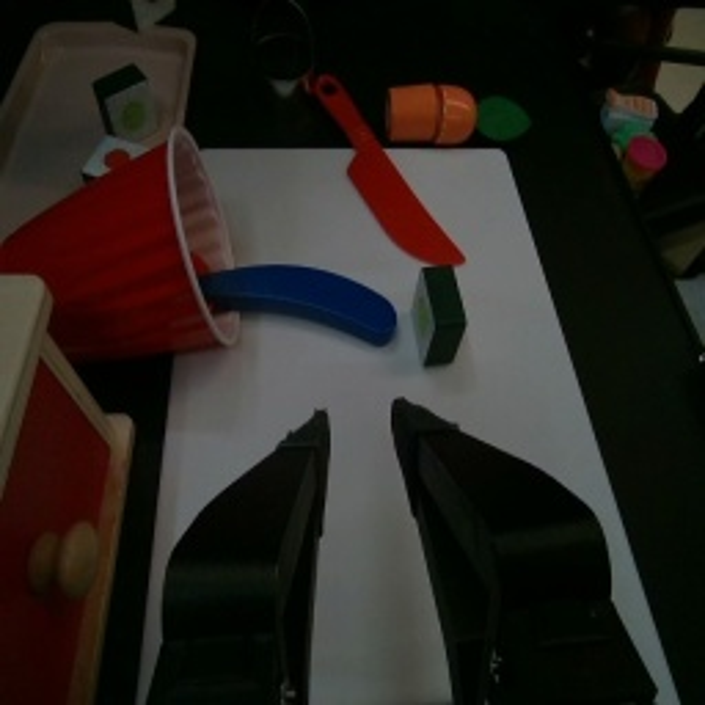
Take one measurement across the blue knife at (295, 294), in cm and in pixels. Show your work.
Actual size ≈ 11.0 cm
Endpoints: (214, 275), (396, 319)
Apparent size = √((396 − 214)² + (319 − 275)²) = 187 px
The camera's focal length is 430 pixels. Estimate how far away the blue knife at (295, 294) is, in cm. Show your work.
Distance = focal length × actual size / apparent size = 430 × 11.0 / 187 = 25.3 cm
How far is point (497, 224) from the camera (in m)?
0.314
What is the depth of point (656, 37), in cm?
103.2
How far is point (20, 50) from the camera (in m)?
0.372
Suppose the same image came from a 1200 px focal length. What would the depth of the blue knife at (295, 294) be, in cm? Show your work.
Distance = focal length × actual size / apparent size = 1200 × 11.0 / 187 = 70.6 cm
